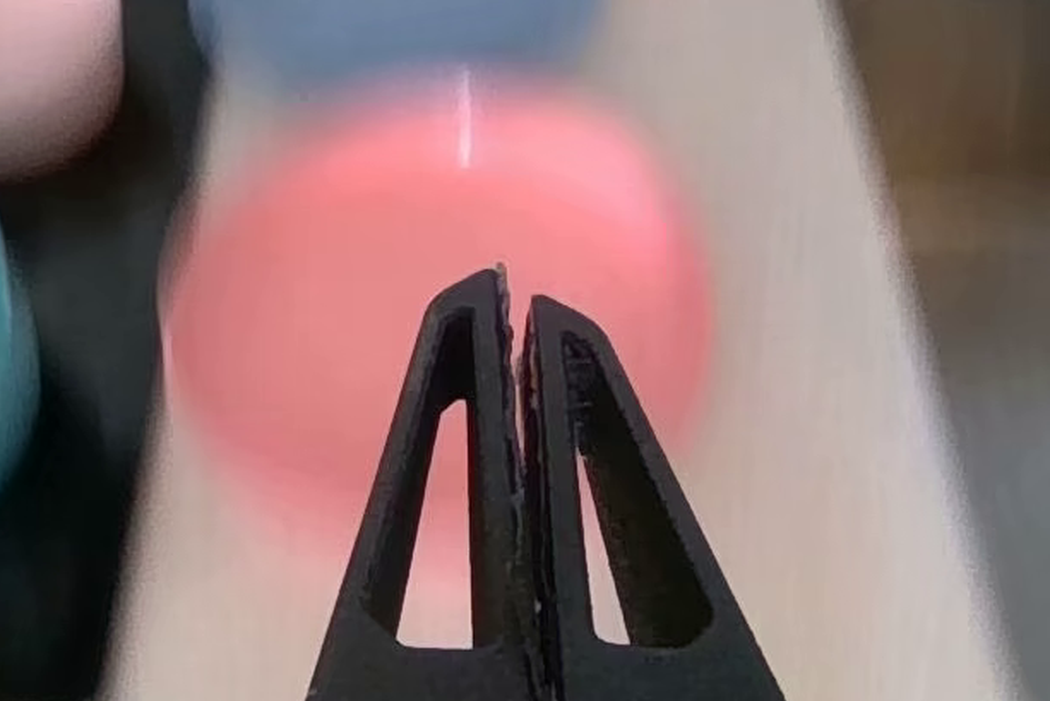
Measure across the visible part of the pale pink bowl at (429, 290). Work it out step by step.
Real size ≈ 20.9 cm
Opposite edges: (167, 361), (689, 221)
Size in pixels = √((689 − 167)² + (361 − 221)²) = 540 px
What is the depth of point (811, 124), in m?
0.499
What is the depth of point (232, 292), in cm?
44.9
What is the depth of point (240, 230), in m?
0.460
